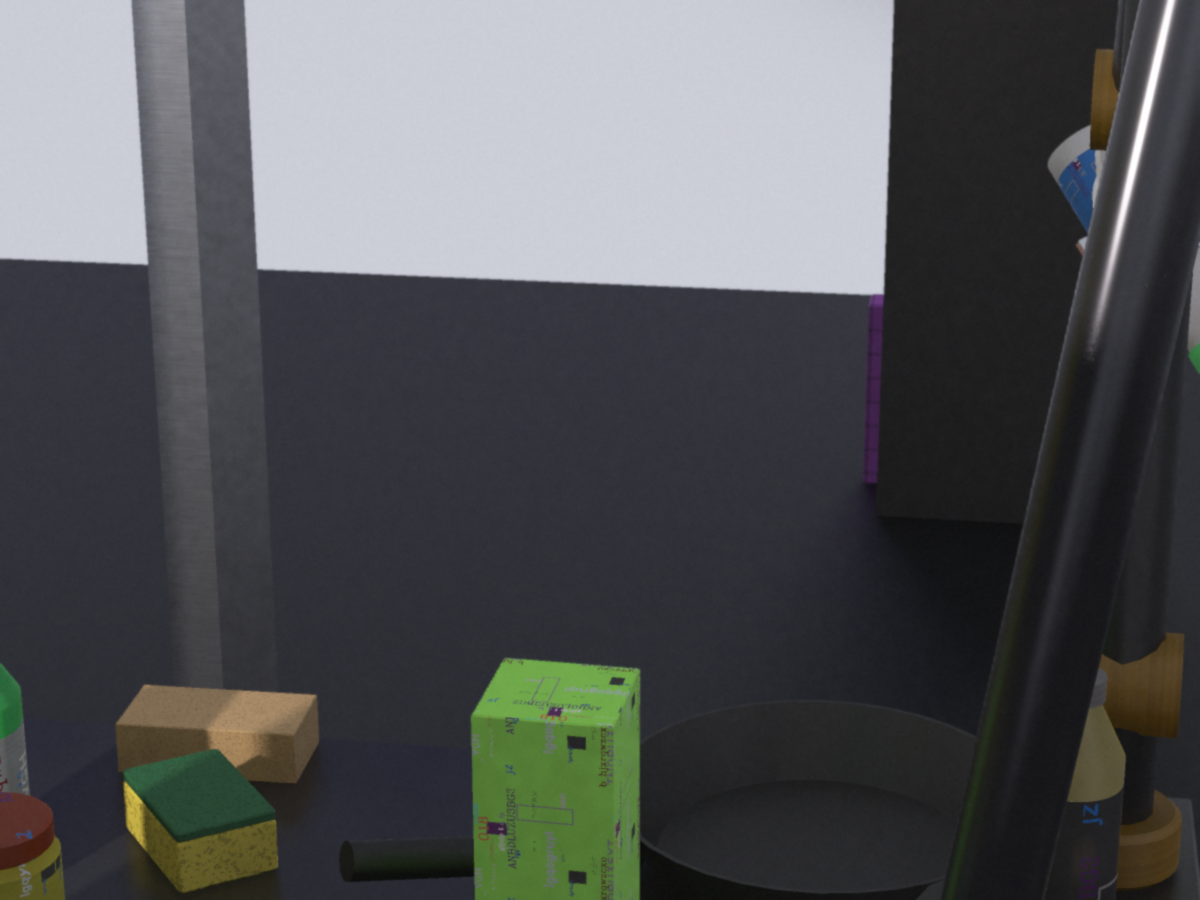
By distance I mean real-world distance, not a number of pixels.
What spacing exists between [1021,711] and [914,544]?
11.009 feet

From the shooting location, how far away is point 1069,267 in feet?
14.395

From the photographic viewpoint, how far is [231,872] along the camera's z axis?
148.7cm

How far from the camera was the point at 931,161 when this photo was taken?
4.365 meters

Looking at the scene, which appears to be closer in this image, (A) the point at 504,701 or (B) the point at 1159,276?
(B) the point at 1159,276

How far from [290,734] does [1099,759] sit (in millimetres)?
499

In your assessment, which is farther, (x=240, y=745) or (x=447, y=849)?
(x=240, y=745)

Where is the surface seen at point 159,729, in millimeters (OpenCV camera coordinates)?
(-270, 171, 1605)

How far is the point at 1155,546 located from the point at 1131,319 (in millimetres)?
381

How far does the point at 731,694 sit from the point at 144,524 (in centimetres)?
121.5

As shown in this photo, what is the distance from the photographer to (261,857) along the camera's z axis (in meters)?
1.494

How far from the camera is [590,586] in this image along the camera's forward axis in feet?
14.115

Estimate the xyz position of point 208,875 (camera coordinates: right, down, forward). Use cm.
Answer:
(-22.1, 24.0, 148.0)

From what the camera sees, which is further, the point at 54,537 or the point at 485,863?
the point at 54,537

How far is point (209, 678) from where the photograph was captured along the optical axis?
2.695 metres

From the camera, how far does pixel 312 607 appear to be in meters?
4.223

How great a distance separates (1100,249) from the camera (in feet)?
3.527
